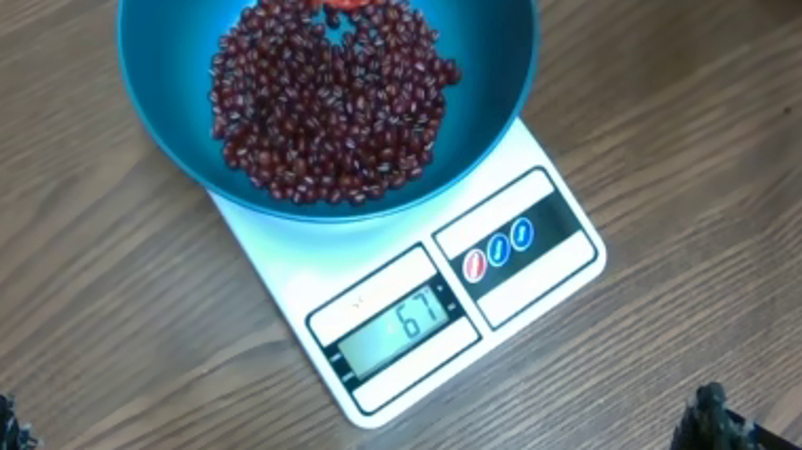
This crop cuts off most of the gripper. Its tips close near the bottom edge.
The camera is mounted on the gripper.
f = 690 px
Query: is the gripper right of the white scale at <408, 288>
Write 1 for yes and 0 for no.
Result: 0
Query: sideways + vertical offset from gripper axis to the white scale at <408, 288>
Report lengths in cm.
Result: right: 2.5 centimetres and down: 11.4 centimetres
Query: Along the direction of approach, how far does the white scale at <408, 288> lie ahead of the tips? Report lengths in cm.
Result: 20.4 centimetres
